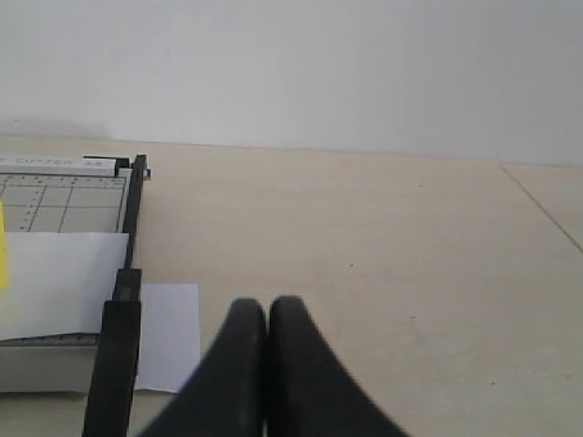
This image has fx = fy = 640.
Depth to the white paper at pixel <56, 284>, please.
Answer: 399 mm.
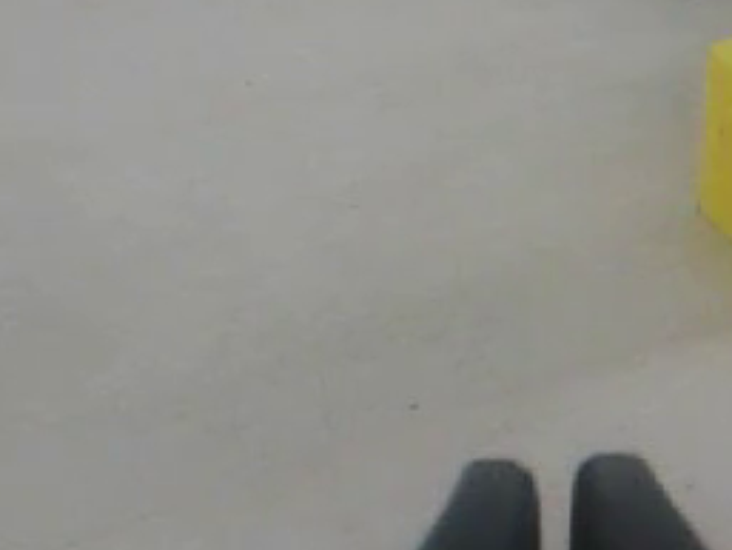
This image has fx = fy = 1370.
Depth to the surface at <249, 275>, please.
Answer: 427 mm.
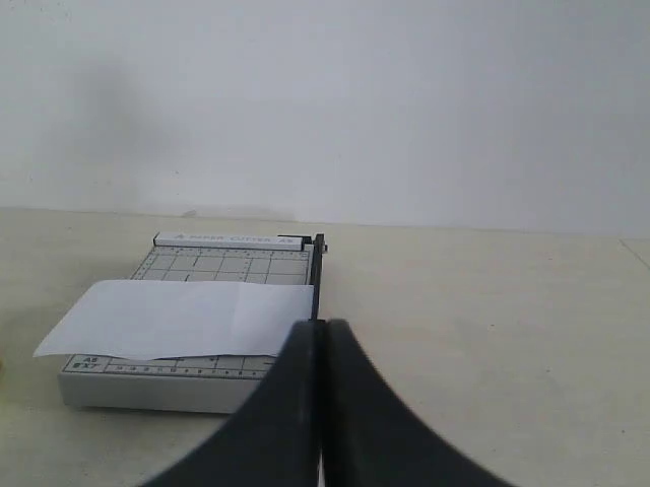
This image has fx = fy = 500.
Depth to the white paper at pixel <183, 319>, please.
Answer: 433 mm.
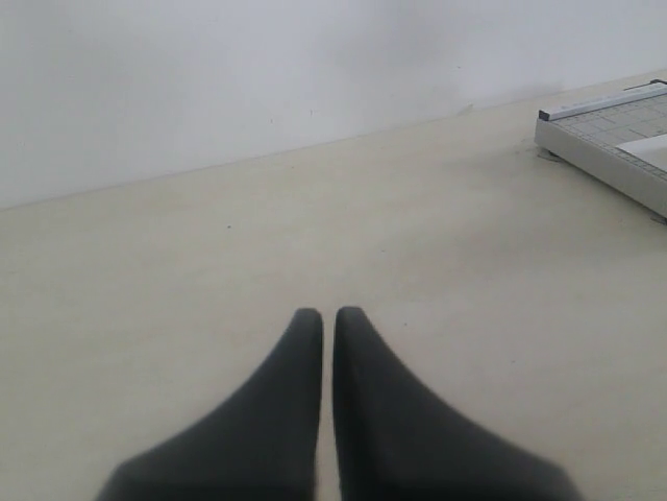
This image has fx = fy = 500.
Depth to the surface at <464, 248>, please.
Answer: 452 mm.
